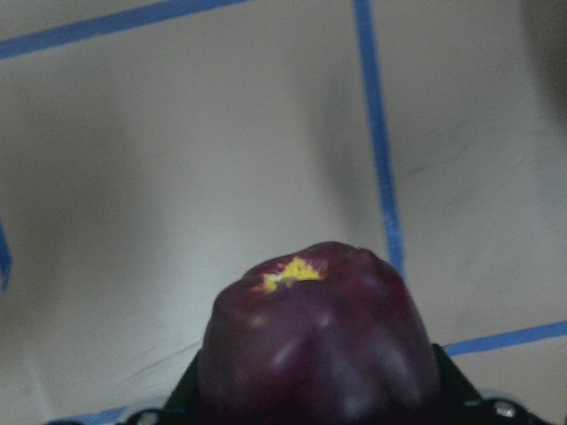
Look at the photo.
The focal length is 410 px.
depth of point 219,142
Report lengths in cm.
Answer:
Approx. 24.5cm
Give me the depth of point 493,216. Report lengths in cm.
Answer:
Approx. 25.1cm
Let me check the distance from point 493,216 to point 424,138. Report lengths in cm.
Answer:
Approx. 6.5cm
distance camera point 351,102
Report lengths in cm.
Answer:
Approx. 24.0cm
How far is point 495,181 from me, looking through this camera (cm)?
Answer:
Approx. 24.7cm
Which one is more distant from the lens: point 473,410 or point 106,353?
Answer:
Point 106,353
